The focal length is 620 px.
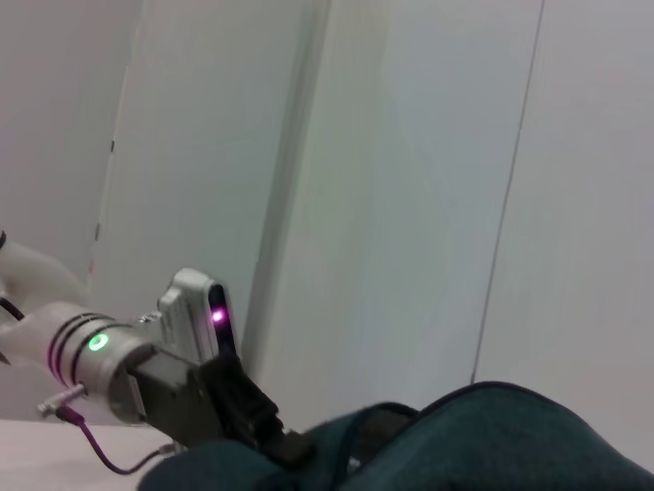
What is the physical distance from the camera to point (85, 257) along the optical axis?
1.461 metres

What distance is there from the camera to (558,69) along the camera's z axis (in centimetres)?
65.6

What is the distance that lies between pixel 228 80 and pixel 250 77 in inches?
1.99

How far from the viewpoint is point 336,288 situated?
3.378 feet

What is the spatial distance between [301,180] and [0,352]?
79.2 centimetres

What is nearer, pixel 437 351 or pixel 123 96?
pixel 437 351

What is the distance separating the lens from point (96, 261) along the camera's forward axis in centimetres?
144.0

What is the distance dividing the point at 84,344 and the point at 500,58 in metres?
0.565

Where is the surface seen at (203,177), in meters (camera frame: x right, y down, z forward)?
(-0.293, -0.158, 1.398)

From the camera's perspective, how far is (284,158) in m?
1.347

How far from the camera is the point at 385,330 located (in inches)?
34.68

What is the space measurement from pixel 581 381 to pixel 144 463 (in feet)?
1.546

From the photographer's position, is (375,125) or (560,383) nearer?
(560,383)

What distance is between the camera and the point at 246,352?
1.359m

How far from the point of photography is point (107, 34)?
1.398m

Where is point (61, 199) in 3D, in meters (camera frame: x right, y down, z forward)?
(-0.631, -0.110, 1.448)

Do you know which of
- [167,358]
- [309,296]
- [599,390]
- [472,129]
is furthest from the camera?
[309,296]

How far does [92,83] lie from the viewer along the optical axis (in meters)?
1.414

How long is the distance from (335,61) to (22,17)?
742 mm

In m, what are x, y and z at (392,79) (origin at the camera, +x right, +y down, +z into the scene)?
(0.091, -0.259, 0.956)

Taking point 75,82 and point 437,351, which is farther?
point 75,82

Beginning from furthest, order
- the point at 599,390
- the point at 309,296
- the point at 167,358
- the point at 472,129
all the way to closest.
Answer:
the point at 309,296, the point at 472,129, the point at 599,390, the point at 167,358

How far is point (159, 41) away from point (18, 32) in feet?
1.041
